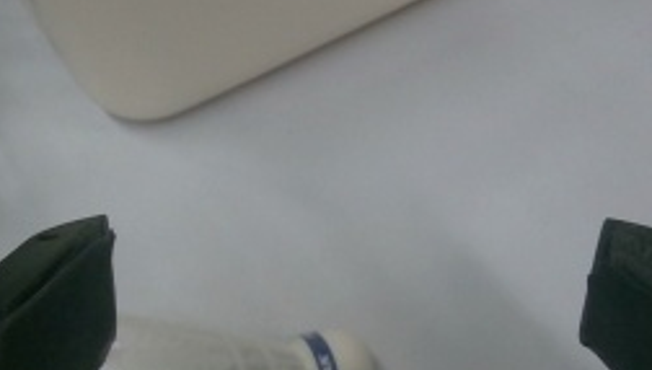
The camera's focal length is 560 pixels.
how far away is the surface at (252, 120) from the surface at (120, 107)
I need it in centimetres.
Close to 5.7 centimetres.

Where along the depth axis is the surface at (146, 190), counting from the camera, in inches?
Close to 9.0 inches.

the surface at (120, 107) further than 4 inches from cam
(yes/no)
Yes.

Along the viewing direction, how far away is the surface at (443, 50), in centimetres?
Looks like 28.5 centimetres.

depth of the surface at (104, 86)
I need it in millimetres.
The camera is 222 millimetres from the surface at (104, 86).

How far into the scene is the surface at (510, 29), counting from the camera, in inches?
About 11.6 inches.

